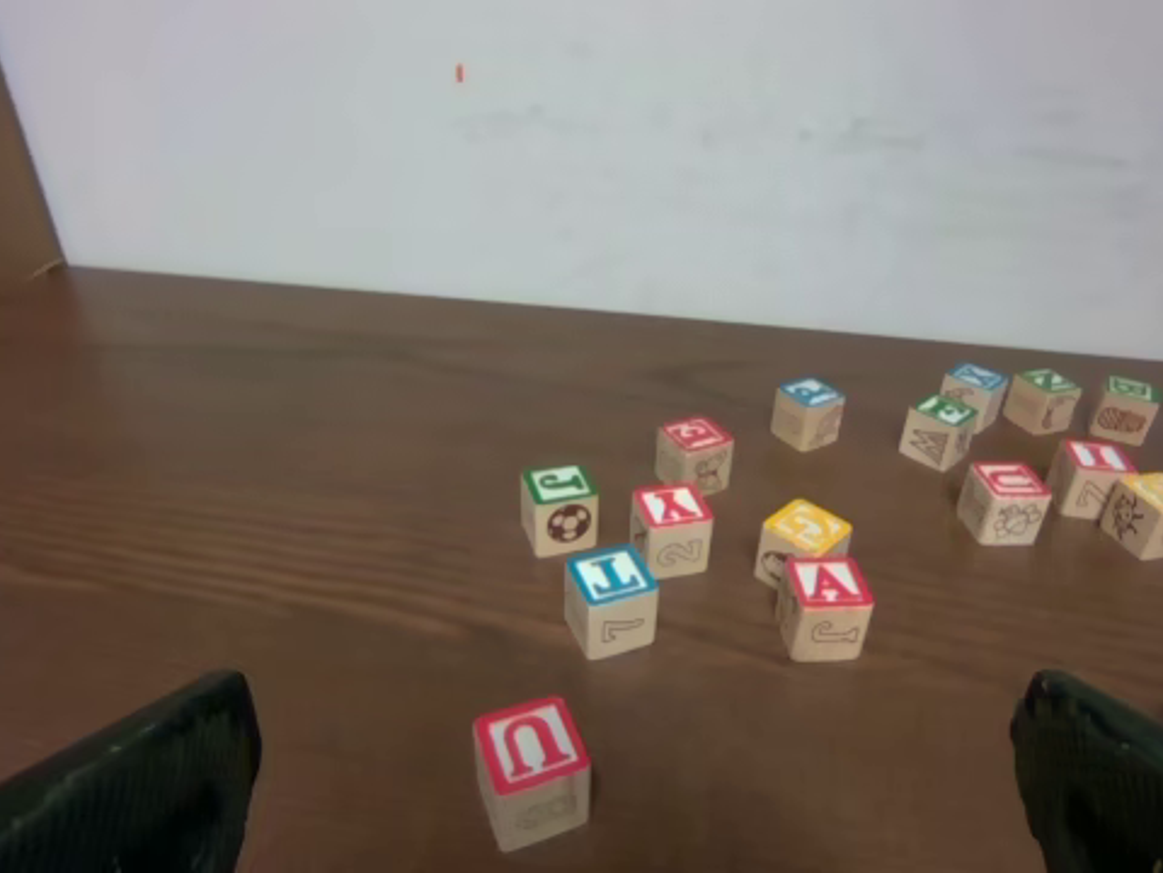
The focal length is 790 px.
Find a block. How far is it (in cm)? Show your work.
Position in the image: (531, 752)
Opposite edges: (481, 788), (584, 753)
Span in pixels = sqrt((584 - 481)^2 + (788 - 753)^2) = 109 px
Real span: about 3.3 cm
Depth = focal length * real span / span in pixels = 790 * 3.3 / 109 = 23.9 cm
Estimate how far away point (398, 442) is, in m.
0.448
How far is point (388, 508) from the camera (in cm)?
39.6
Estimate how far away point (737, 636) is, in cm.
33.2
